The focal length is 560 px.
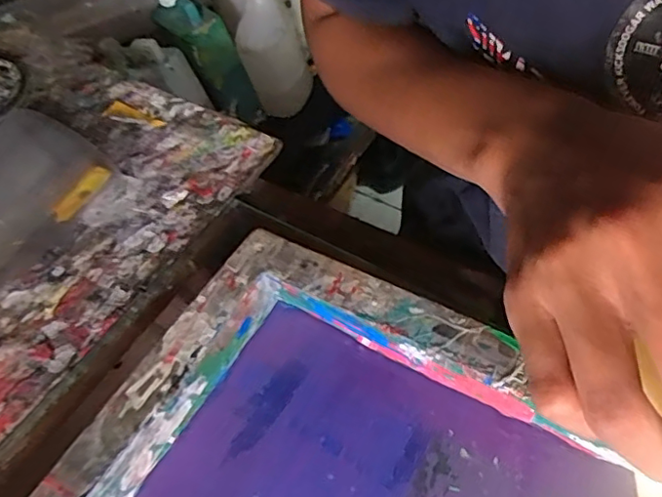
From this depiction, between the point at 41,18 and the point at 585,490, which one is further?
the point at 41,18

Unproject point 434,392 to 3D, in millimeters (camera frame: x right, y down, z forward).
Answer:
(68, 92, 360)

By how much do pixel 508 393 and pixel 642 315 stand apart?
186 millimetres

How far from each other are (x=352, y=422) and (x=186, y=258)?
0.654 ft

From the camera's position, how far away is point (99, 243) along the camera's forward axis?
49.6 centimetres

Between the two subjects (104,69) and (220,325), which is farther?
(104,69)

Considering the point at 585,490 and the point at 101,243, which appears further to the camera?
the point at 101,243

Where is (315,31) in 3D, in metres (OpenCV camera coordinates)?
(-0.008, -0.143, 0.375)

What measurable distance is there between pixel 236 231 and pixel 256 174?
56 mm

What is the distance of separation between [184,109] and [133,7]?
374 mm

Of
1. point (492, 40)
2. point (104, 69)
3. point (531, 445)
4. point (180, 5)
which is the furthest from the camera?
point (180, 5)

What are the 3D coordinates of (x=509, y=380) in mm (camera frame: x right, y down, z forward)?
(104, 76, 315)

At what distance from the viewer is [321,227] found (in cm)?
48.0

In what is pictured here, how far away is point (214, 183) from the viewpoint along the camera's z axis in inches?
20.00

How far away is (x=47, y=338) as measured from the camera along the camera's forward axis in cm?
45.7

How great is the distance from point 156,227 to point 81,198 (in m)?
0.08

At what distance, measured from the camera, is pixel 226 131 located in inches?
21.26

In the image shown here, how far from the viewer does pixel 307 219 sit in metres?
0.48

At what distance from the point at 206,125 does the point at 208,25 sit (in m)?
0.31

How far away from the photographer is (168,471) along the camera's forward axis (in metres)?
0.38

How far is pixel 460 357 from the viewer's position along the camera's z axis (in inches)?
12.97

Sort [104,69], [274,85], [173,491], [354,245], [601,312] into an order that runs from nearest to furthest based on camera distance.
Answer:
[601,312], [173,491], [354,245], [104,69], [274,85]

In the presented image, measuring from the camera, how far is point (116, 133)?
0.57 m
